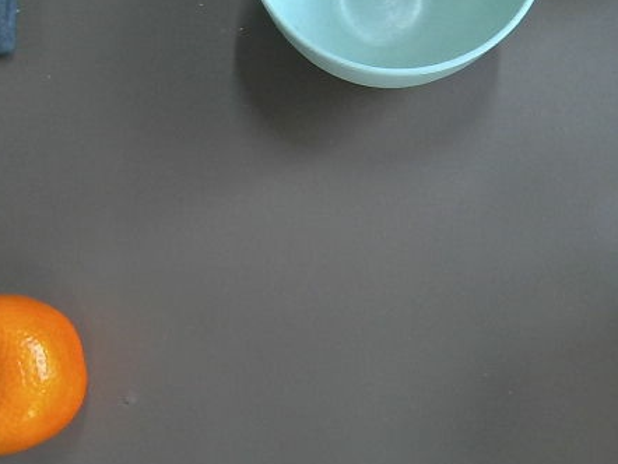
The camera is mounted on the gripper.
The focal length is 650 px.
Could you check if the spot at pixel (276, 221) is closer to the camera than 20 cm? no
Can you estimate how far the spot at pixel (480, 432) is from the spot at pixel (523, 361)? 4.1 cm
What's the camera's distance to the spot at pixel (518, 295)? 31.8 cm
From the spot at pixel (518, 295), how far is the spot at pixel (276, 221)? 12.6 cm
From the camera, how far is the spot at pixel (364, 76)? 28.9 cm
Give me the range from the camera to the spot at pixel (27, 139). 33.8 cm
camera to the spot at pixel (565, 245) distance pls 32.2 cm
